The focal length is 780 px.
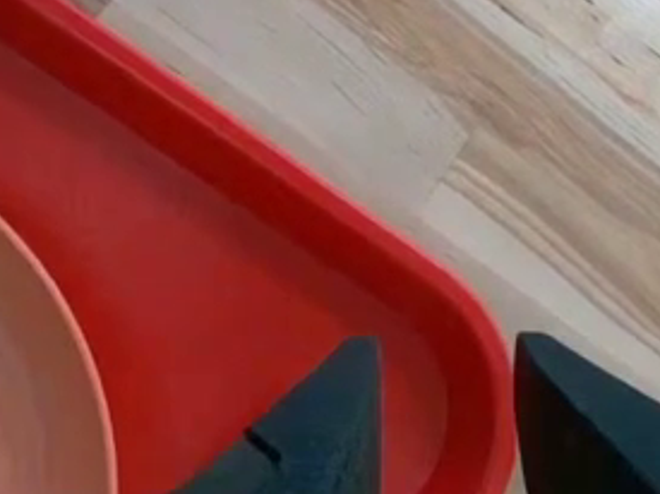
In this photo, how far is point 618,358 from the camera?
0.308 m

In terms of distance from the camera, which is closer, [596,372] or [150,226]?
[596,372]

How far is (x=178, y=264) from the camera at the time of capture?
28.7cm

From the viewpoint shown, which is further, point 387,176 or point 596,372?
point 387,176

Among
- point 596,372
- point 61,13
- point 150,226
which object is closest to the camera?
point 596,372

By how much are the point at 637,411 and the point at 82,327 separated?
9.29 inches

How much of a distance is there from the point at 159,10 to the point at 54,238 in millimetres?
92

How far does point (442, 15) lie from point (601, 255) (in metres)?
0.115

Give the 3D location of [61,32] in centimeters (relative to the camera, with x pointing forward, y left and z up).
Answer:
(26.7, 9.0, 7.3)

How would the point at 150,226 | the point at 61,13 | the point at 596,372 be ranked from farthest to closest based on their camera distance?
the point at 150,226 → the point at 61,13 → the point at 596,372

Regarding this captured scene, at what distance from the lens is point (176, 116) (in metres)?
0.273

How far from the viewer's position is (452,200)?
30.2 centimetres

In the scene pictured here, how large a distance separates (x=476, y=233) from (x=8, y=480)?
0.189m

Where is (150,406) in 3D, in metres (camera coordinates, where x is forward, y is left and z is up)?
(0.284, 0.064, -0.057)

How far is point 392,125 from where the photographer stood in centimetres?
30.0

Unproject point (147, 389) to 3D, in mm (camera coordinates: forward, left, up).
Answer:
(284, 65, -51)

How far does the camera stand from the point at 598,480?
75 mm

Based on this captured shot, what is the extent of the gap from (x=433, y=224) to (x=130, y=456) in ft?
0.458

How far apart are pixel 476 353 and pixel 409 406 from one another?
3.4cm

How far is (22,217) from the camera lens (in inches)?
11.06

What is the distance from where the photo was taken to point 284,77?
29.5 centimetres

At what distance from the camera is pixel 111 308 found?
0.283 m

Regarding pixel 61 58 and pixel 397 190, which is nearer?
pixel 61 58
